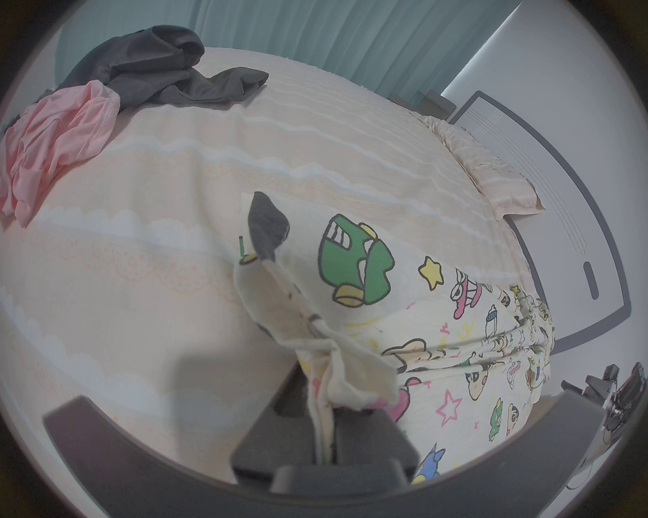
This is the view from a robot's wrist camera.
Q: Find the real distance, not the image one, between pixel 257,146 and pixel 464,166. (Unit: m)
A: 0.76 m
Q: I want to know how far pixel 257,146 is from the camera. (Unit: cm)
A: 12 cm
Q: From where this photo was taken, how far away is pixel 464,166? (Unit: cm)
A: 51 cm
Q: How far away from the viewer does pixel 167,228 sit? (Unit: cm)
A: 7 cm
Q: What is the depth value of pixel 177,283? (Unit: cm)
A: 6 cm
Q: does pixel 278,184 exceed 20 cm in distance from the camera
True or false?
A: false
